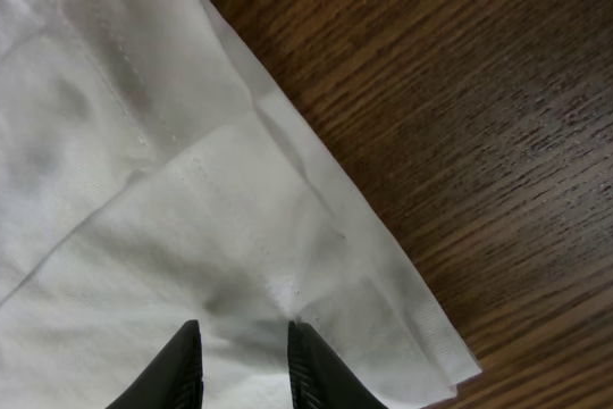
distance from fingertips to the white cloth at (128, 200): 5 centimetres
